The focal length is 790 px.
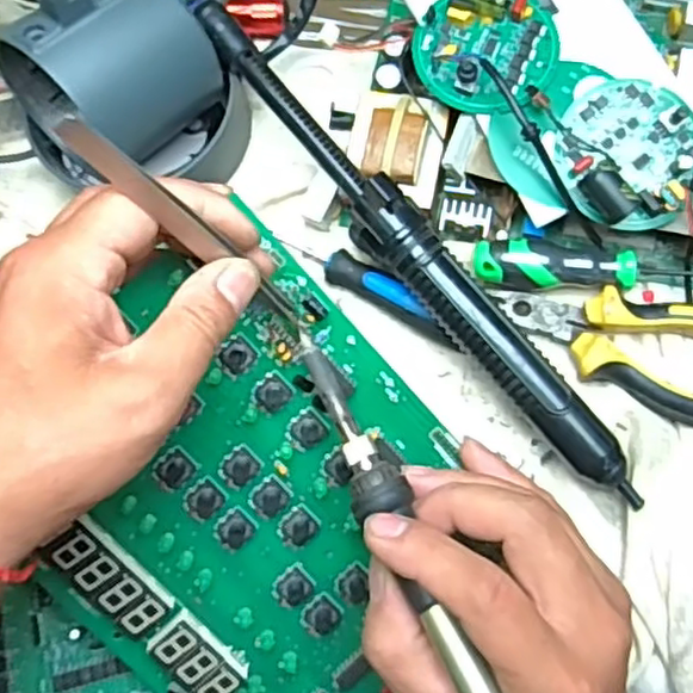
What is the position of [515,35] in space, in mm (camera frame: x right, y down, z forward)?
(84, -154, 370)

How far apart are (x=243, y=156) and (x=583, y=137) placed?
184mm

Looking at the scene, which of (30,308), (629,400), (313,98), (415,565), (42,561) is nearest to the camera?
(30,308)

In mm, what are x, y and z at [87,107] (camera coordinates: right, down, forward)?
(-115, -107, 354)

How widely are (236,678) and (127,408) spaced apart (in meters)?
0.15

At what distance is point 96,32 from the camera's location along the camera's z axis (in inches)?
13.70

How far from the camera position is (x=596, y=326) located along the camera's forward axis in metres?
0.37

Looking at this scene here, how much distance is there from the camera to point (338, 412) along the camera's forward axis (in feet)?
1.04

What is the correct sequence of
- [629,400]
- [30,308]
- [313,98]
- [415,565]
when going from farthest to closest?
[313,98] → [629,400] → [415,565] → [30,308]

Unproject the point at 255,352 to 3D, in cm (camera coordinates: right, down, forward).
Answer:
(-3.6, 0.1, 33.3)

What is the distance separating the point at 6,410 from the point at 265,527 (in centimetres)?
13.4

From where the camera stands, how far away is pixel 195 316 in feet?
0.90

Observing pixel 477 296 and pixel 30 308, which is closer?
pixel 30 308

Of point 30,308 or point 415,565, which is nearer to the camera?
point 30,308

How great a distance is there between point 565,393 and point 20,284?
226 millimetres

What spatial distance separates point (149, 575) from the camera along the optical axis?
1.120 feet

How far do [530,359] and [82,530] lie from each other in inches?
7.79

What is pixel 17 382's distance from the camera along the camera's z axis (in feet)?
0.80

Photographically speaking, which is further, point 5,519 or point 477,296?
point 477,296

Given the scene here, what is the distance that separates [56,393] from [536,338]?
23.0cm

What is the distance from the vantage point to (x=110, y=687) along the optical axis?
1.192ft

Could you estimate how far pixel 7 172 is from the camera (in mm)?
442

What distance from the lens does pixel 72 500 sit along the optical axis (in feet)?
0.84
